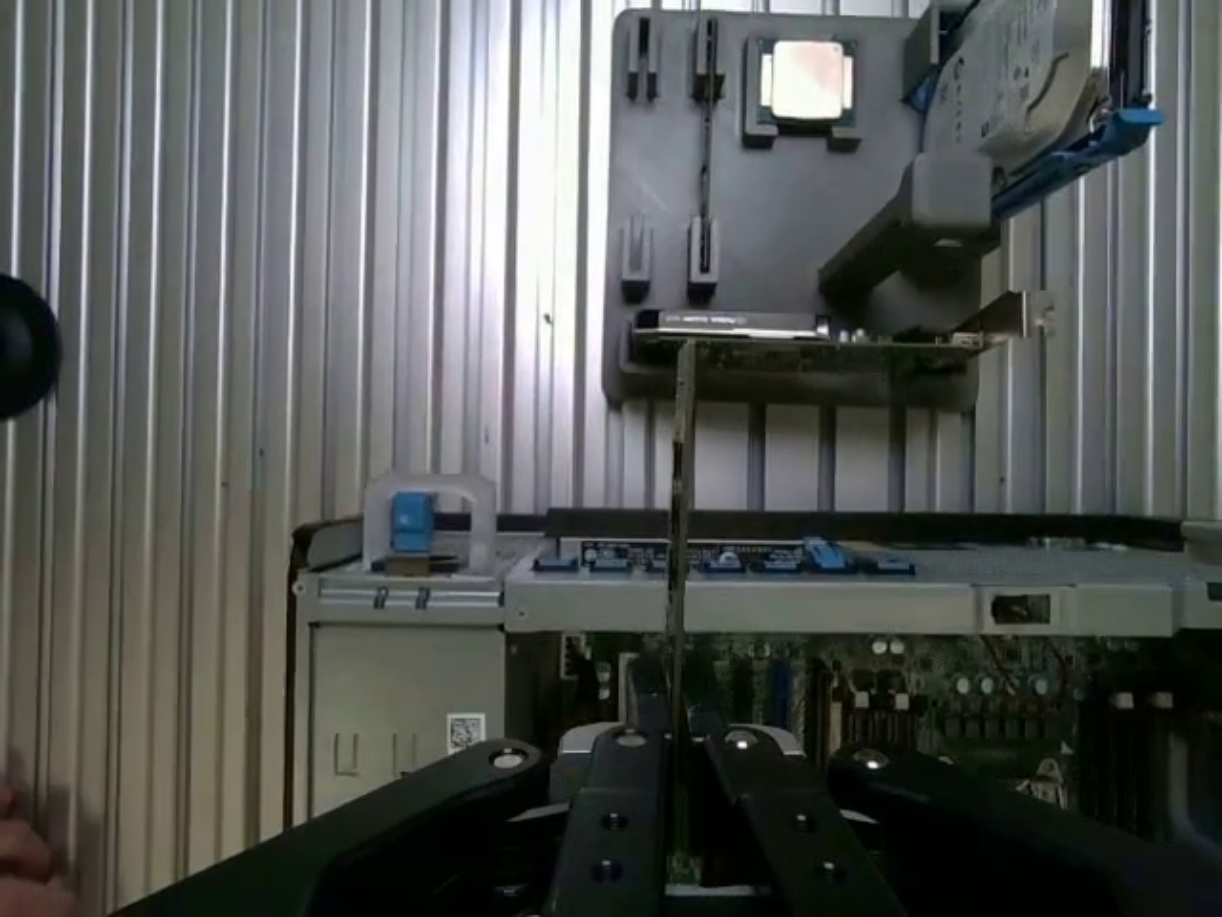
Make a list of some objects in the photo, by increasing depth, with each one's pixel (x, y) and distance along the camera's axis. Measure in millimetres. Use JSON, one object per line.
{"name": "hard drive", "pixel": [1022, 81], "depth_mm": 312}
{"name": "green motherboard", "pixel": [1066, 723], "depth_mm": 396}
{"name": "CPU processor", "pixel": [804, 86], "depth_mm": 398}

